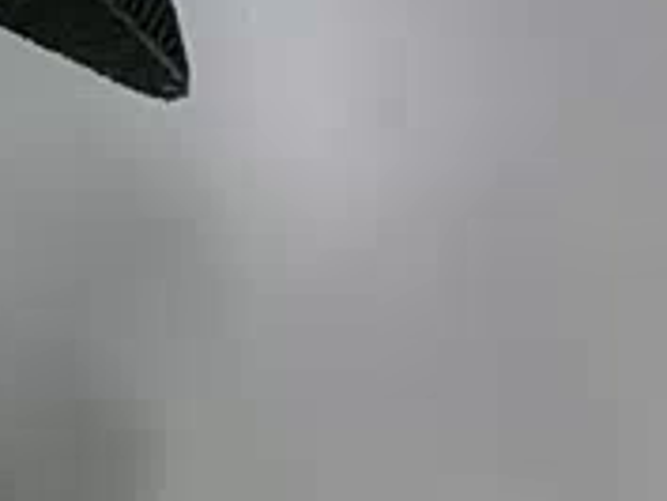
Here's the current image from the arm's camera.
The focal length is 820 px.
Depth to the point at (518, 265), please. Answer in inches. The camera is 12.1 inches from the point at (518, 265).
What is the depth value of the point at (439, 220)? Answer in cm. The camera is 29.3 centimetres from the point at (439, 220).
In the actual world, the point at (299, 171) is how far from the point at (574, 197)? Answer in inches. The distance is about 5.2 inches.
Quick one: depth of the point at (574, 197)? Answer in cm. About 33.9 centimetres.
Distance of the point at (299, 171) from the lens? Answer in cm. Looks like 26.7 centimetres.
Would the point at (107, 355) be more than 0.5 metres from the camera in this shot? No.
